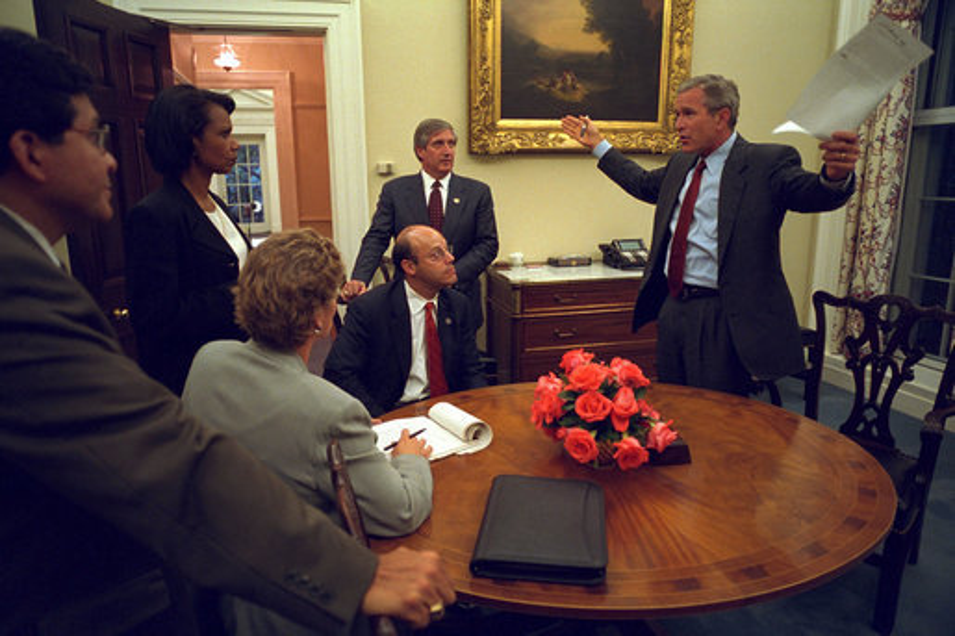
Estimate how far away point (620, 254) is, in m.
4.418
